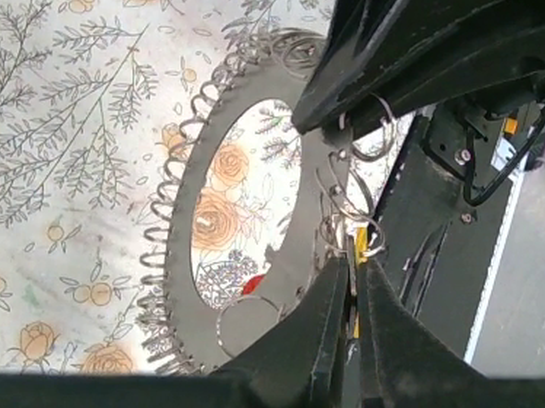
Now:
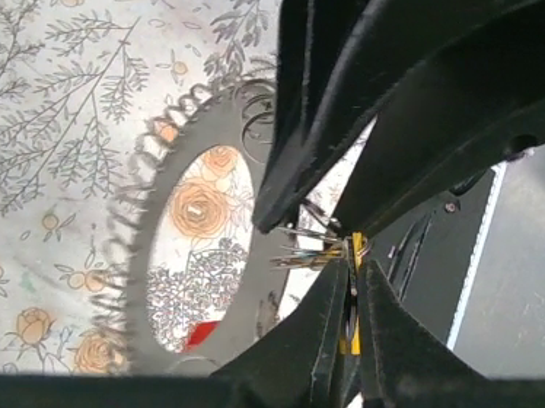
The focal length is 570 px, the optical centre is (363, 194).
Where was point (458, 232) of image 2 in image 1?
[475, 243]
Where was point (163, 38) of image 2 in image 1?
[173, 45]
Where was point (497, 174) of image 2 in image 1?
[515, 183]
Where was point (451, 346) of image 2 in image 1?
[467, 359]
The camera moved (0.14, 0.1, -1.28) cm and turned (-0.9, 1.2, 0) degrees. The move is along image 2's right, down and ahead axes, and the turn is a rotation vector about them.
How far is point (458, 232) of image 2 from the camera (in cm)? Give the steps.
Match in image 1: (475, 243)
Lens distortion: small
Corrected for the turn = (475, 243) rotated by (0.9, -1.2, 0) degrees = (463, 234)
Parallax in x = 463 − 458 = 5 px, too small to triangulate
Depth ≈ 50.9 cm
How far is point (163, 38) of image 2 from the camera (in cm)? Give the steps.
Match in image 1: (173, 45)
Lens distortion: small
Corrected for the turn = (173, 45) rotated by (0.9, -1.2, 0) degrees = (159, 34)
Parallax in x = 159 − 163 = -4 px, too small to triangulate
Depth ≈ 38.5 cm
